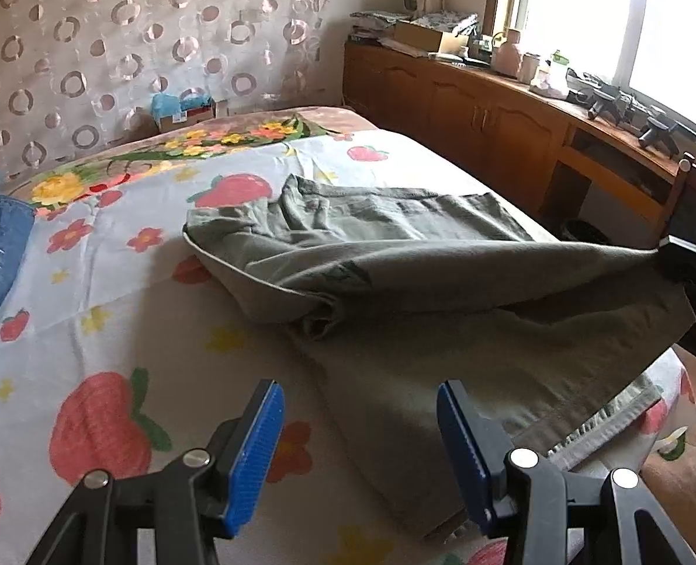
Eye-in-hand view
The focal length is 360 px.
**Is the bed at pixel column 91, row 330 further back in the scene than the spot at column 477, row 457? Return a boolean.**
true

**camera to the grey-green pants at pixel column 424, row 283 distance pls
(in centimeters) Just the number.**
15.7

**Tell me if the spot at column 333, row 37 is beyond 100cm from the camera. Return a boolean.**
true

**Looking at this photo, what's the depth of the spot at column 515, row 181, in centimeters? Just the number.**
128.7

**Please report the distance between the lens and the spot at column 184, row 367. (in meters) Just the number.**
0.188

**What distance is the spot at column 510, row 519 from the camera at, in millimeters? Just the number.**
58

